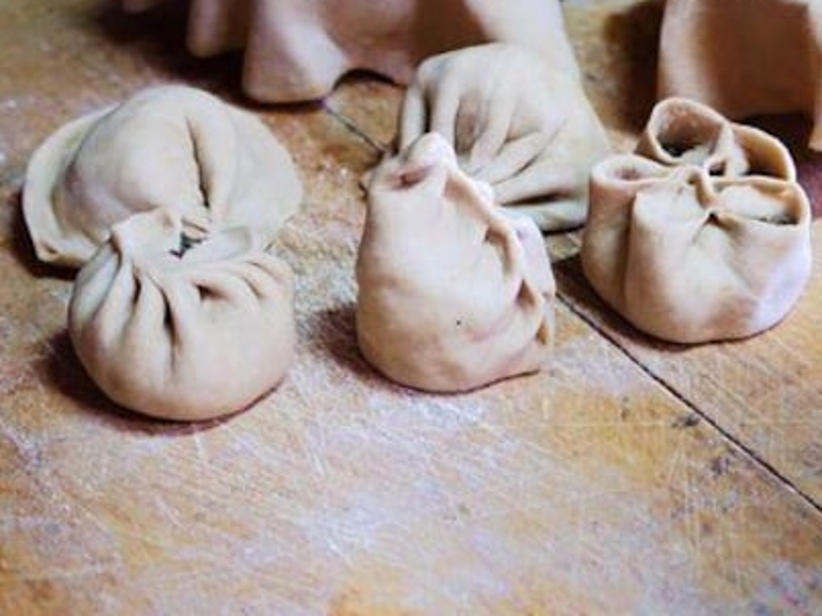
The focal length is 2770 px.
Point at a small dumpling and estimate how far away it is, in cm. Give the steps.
Position in the image: (156, 172)
Endpoints: (23, 188), (290, 158)
Apparent size = √((290 − 23)² + (188 − 158)²) = 269 px
Real size ≈ 7.1 cm
Distance from the camera = focal length × real size ÷ apparent size = 2770 × 7.1 ÷ 269 = 73.1 cm
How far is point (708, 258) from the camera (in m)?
0.686
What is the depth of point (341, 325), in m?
0.705
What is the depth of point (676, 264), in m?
0.681
